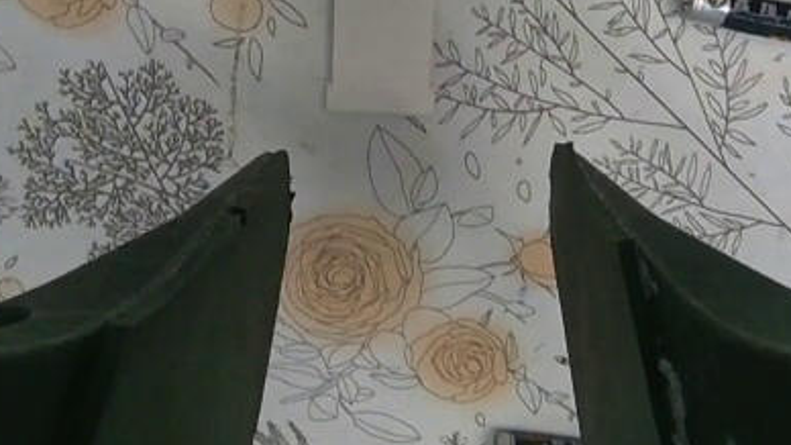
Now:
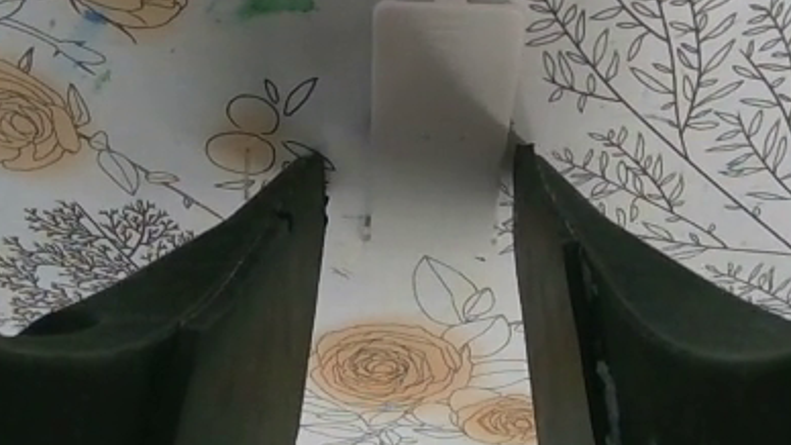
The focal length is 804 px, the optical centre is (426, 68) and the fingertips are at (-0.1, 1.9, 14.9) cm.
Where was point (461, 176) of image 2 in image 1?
[404, 34]
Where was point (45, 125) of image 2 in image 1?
out of view
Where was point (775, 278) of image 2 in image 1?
[672, 157]
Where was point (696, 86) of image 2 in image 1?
out of view
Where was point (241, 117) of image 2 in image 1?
out of view
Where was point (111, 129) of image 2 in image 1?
out of view
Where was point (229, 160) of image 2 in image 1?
[226, 16]
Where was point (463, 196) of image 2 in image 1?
[407, 56]
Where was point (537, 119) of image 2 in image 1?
out of view
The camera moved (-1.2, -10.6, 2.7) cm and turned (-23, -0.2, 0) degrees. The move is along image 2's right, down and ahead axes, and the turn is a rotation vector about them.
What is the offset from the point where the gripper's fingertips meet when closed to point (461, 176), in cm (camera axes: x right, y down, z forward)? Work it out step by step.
In image 1: (404, 34)
Lens distortion: small
Corrected for the turn = (404, 34) rotated by (23, 0.2, 0) degrees = (405, -314)
Parallax in y = -314 − 176 = -490 px
Pixels from centre = -314 − 68 = -382 px
Depth = (focal length × move down − pixels from centre × move ahead) ÷ parallax = (804 × (-10.6) − (-382) × 2.7) ÷ (-490) = (-8522.4 − (-1031.4)) ÷ (-490) = -7491 ÷ (-490) = 15.3 cm
Right of the camera = (x − centre x) × depth ÷ focal length = (461 − 426) × 15.3 ÷ 804 = 0.7 cm
Down from the camera = (y − centre y) × depth ÷ focal length = (176 − 68) × 15.3 ÷ 804 = 2.1 cm
From the fingertips = (right, down, depth) − fingertips = (0.7, 2.1, 15.3) − (-0.1, 1.9, 14.9) = (0.8, 0.2, 0.4) cm
Between the fingers? yes
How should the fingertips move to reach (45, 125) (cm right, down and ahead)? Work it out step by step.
In image 1: out of view, so can't triangulate
Estimated depth ≈ 14.4 cm
Right of the camera = (x − centre x) × depth ÷ focal length = (45 − 426) × 14.4 ÷ 804 = -6.8 cm
Down from the camera = (y − centre y) × depth ÷ focal length = (125 − 68) × 14.4 ÷ 804 = 1.0 cm
From the fingertips = (right, down, depth) − fingertips = (-6.8, 1.0, 14.4) − (-0.1, 1.9, 14.9) = (-6.7, -0.9, -0.5) cm
Between the fingers? no
